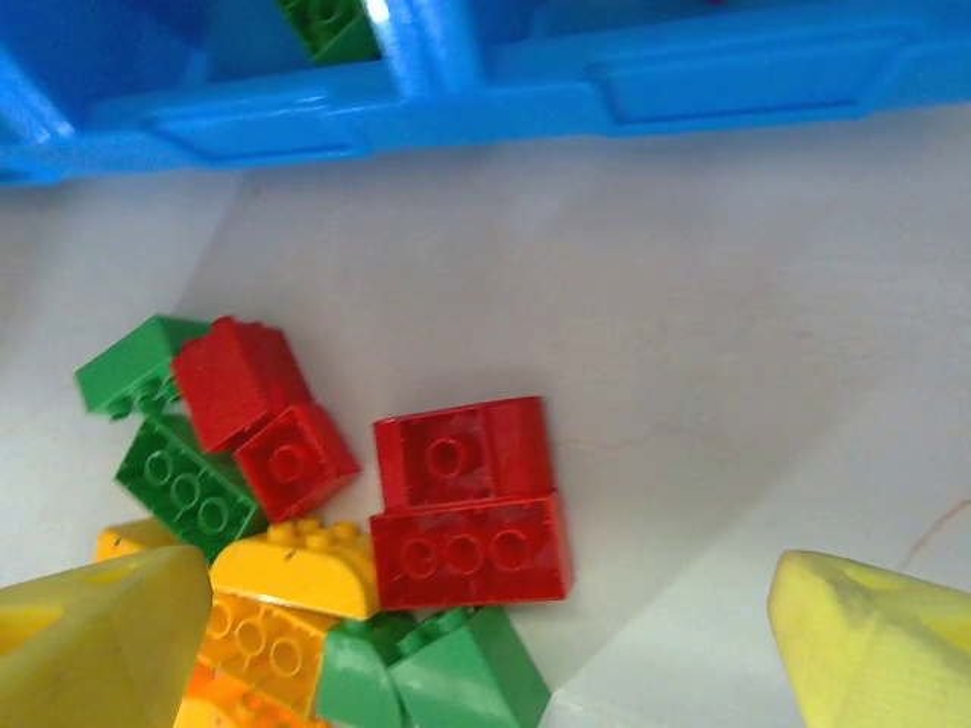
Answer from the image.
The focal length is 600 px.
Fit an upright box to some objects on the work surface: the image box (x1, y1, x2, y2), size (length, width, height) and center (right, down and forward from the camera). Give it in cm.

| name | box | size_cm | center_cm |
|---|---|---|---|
| red toy block | [373, 397, 555, 511] | [5.8, 3.1, 2.3] | [-0.6, 3.1, 20.5] |
| red toy block | [235, 403, 360, 522] | [3.6, 3.5, 2.4] | [-6.7, 3.7, 22.4] |
| red toy block | [173, 317, 313, 452] | [4.2, 3.5, 3.1] | [-9.0, 0.8, 22.9] |

